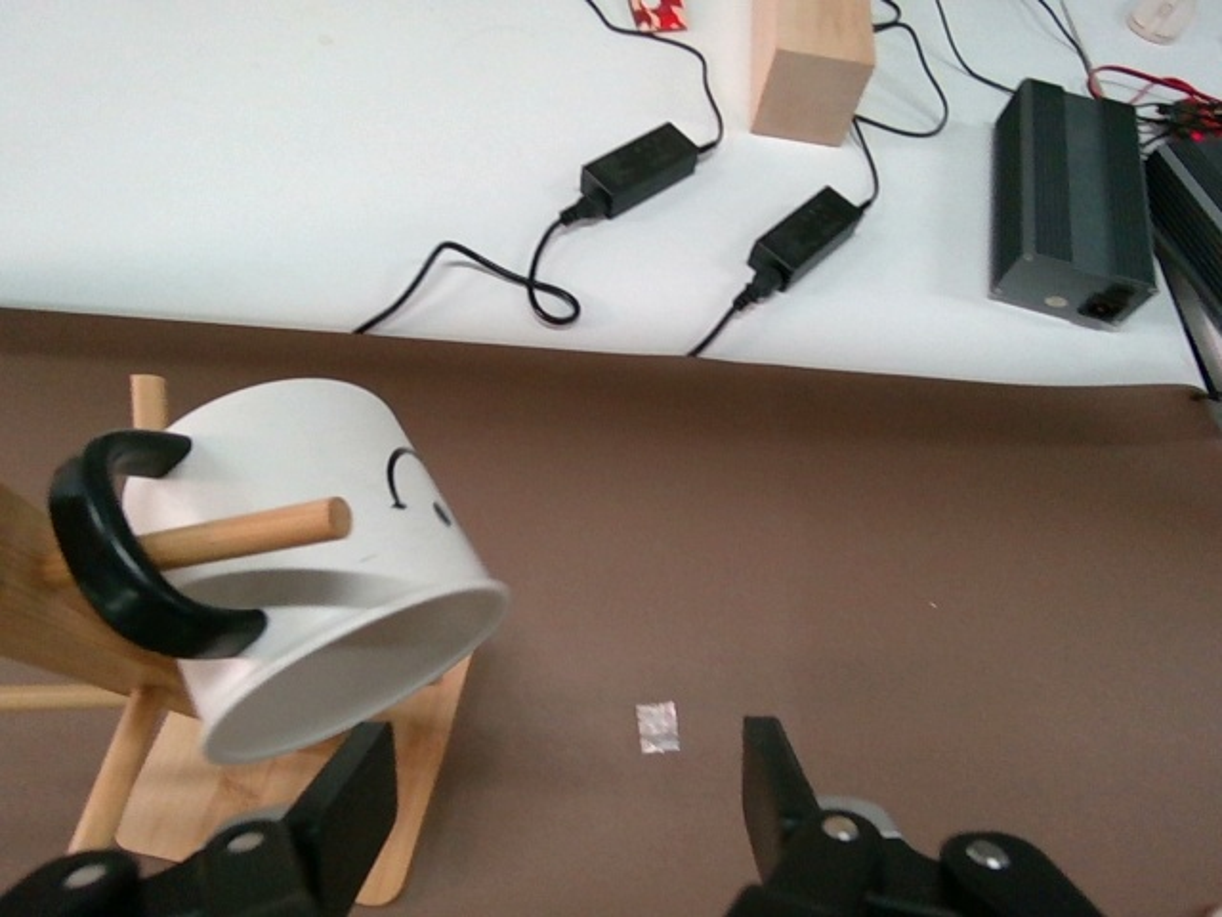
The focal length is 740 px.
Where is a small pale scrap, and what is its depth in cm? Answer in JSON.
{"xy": [655, 717], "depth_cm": 46.7}
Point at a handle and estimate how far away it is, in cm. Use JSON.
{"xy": [111, 568], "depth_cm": 15.4}
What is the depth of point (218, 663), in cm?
18.6
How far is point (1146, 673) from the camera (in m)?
0.518
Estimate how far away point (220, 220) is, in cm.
61.1
